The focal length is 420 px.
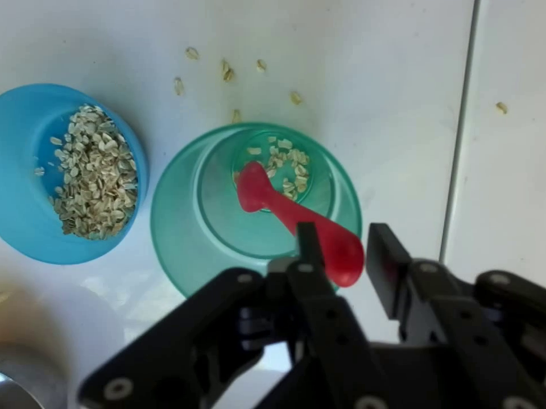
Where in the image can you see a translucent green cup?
(182,211)

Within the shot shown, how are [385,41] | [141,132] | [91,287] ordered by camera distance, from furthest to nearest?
1. [91,287]
2. [141,132]
3. [385,41]

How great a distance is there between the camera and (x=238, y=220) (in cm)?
30.2

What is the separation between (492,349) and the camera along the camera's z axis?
87mm

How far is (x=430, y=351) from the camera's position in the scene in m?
0.095

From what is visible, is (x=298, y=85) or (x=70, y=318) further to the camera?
(x=70, y=318)

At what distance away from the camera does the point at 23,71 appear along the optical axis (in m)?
0.302

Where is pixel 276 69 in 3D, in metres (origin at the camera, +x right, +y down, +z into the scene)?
(0.002, -0.094, 0.289)

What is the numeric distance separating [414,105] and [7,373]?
349mm

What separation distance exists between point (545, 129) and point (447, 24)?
100mm

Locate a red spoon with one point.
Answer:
(296,215)

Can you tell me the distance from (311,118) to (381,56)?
6.2cm

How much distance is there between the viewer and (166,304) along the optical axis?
13.45 inches

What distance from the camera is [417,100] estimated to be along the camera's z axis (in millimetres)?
291

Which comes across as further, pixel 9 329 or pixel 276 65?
pixel 9 329

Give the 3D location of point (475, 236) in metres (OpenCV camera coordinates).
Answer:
(0.151, 0.024, 0.314)

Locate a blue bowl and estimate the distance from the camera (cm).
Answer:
[11,170], 29.8 cm

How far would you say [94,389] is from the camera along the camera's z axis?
79 millimetres

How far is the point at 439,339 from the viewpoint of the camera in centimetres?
9.6

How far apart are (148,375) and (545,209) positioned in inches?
12.39
